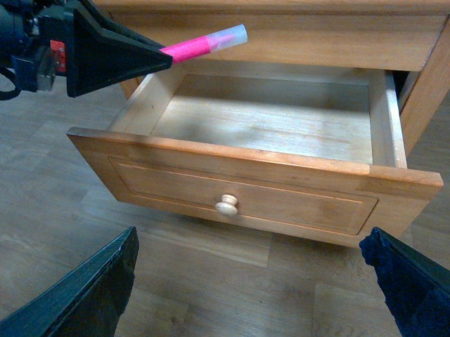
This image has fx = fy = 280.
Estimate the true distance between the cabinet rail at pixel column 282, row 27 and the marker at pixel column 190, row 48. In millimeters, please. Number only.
129
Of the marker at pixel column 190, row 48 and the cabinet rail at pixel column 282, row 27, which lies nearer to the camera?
marker
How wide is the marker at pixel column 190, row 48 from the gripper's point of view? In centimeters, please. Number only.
1.5
